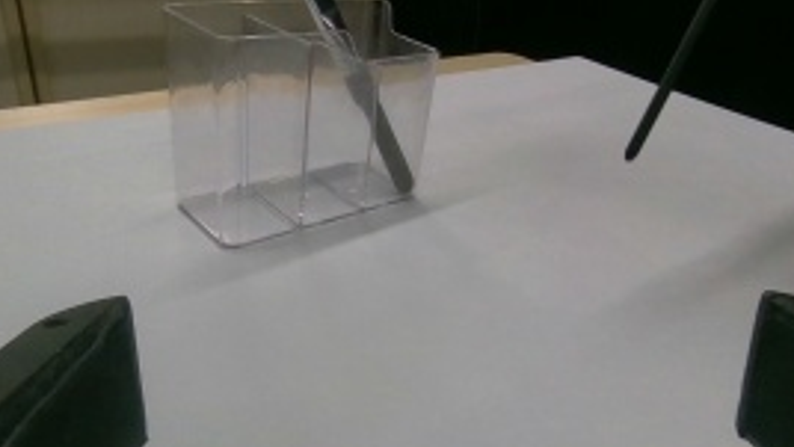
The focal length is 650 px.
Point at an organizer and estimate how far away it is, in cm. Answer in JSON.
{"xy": [300, 102], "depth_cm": 29.1}
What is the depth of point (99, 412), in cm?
7.8
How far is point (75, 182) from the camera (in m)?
0.350
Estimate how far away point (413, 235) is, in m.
0.343
